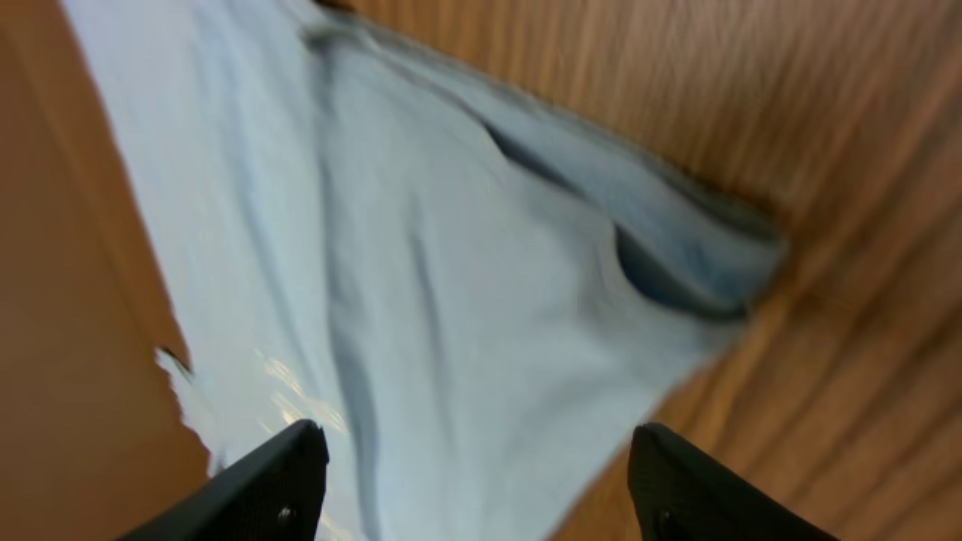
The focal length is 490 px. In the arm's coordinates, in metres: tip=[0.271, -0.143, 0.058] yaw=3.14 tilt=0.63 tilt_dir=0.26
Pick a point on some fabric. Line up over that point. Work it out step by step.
Fabric: at (459, 280)
Where the gripper would land: (614, 285)
Gap right in the image ≈ -0.057 m
Gap up in the image ≈ -0.022 m
Image right, in the arm's axes = (cos(yaw), sin(yaw)) = (cos(3.14), sin(3.14)) = (-1.000, 0.002)
Image up, in the arm's axes = (-sin(yaw), cos(yaw)) = (-0.002, -1.000)
Move = gap right × image right + gap up × image up = -0.057 × (-1.000, 0.002) + (-0.022) × (-0.002, -1.000) = (0.057, 0.022) m
Goal = tip + move = (0.271, -0.143) + (0.057, 0.022) = (0.328, -0.121) m
Distance to move = √(0.057² + 0.022²) = 0.061 m
Lined up to begin with (within 0.02 m)? 0.061 ≥ 0.02, so no
